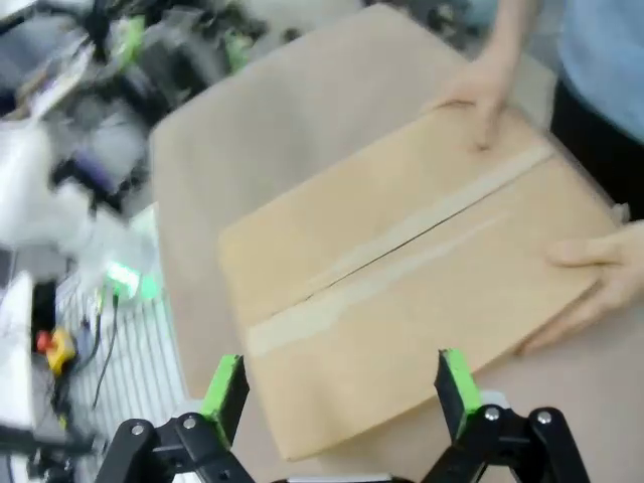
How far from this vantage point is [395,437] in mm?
324

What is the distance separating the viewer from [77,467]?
647mm

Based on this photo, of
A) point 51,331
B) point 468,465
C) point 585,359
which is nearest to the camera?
point 468,465

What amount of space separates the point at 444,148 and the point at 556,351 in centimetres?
23.5

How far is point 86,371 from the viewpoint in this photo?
0.788 m

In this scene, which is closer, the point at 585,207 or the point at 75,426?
the point at 585,207

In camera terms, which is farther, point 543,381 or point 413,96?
point 413,96

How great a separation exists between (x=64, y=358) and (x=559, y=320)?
102.7 cm

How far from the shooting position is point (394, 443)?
1.056 ft

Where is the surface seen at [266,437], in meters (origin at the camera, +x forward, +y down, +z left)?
(0.387, 0.213, 0.058)

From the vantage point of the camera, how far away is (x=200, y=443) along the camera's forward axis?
0.086 m

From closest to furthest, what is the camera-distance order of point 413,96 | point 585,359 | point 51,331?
point 585,359 → point 413,96 → point 51,331

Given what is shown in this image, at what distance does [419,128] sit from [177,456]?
1.264 feet

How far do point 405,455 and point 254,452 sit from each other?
0.587 ft

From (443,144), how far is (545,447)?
34.1 centimetres

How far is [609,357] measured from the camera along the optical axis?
258 mm

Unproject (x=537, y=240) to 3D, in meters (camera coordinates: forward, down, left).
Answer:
(0.283, -0.011, -0.195)

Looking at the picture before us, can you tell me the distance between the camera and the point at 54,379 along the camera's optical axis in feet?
2.568

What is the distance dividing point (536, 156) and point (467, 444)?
0.327 metres

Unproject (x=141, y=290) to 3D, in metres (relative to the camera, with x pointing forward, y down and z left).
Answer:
(0.801, 0.087, 0.413)

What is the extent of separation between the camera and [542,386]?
28.1 centimetres

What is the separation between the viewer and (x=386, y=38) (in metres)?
0.584

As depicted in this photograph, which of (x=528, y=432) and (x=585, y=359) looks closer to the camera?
(x=528, y=432)
